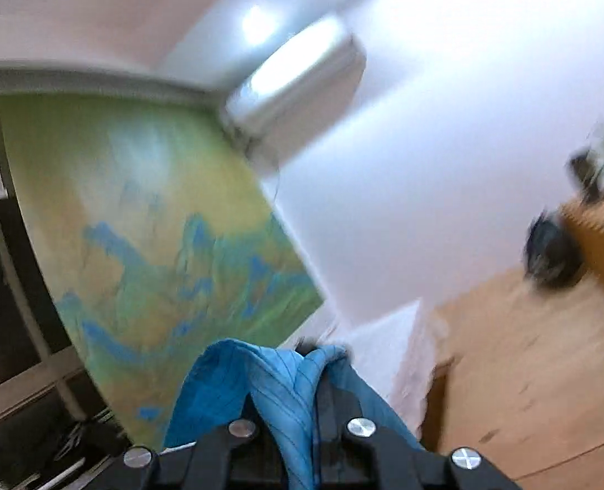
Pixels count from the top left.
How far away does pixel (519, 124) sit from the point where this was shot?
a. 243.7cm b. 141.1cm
b. 141.1cm
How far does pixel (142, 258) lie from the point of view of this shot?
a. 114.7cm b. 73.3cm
a. 114.7cm
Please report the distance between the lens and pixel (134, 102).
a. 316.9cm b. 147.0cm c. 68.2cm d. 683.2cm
b. 147.0cm
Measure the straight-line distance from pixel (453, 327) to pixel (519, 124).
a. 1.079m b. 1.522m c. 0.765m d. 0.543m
a. 1.079m
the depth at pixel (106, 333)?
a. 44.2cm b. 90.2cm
b. 90.2cm
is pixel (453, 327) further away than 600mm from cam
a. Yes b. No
a. Yes
